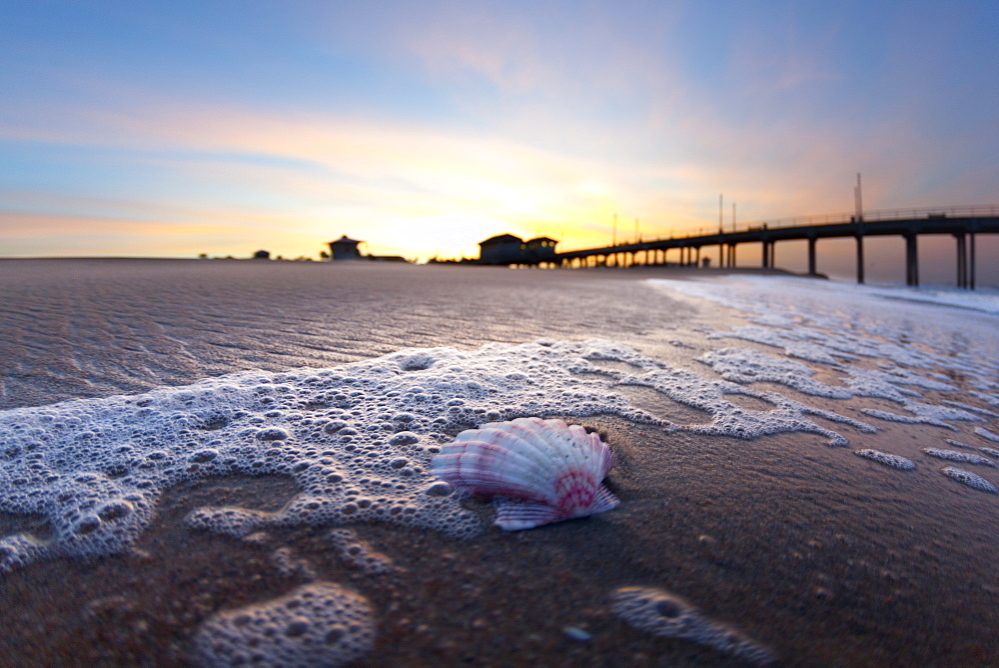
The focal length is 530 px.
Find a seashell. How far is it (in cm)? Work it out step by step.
Location: (531, 471)
Endpoints: (434, 457), (613, 495)
Size in the image = sqrt((613 - 434)^2 + (495 - 457)^2) = 183 px
Real size: about 7.5 cm
Distance from the camera = focal length * real size / size in the image = 530 * 7.5 / 183 = 21.7 cm
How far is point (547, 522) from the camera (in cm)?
19.5
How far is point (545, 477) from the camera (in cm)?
20.7
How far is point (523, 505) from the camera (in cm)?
20.4
